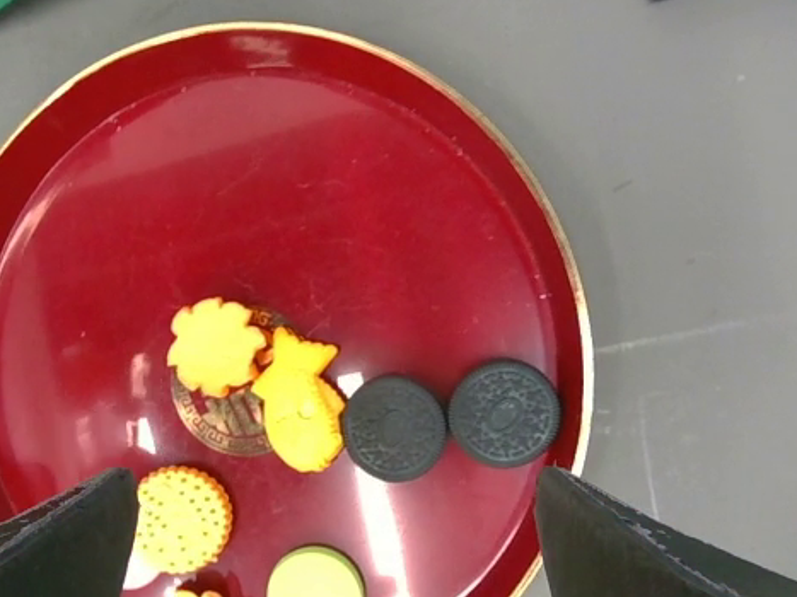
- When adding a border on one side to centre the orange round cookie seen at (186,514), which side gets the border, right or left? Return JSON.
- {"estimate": "left"}
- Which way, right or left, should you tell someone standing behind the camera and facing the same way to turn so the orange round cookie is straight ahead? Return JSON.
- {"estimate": "left"}
